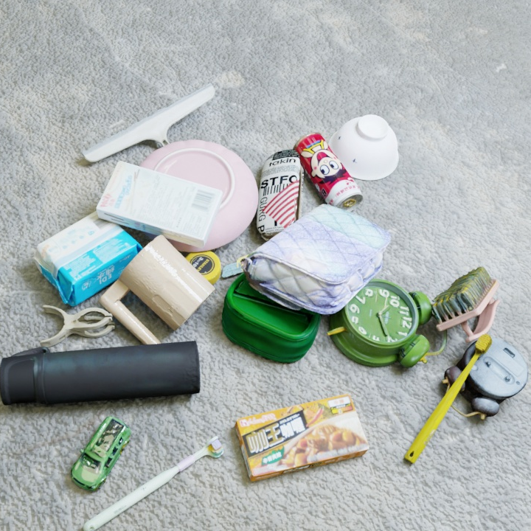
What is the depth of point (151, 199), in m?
0.921
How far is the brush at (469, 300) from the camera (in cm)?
93.0
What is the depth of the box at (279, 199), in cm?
103.5
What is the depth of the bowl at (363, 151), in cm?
109.3
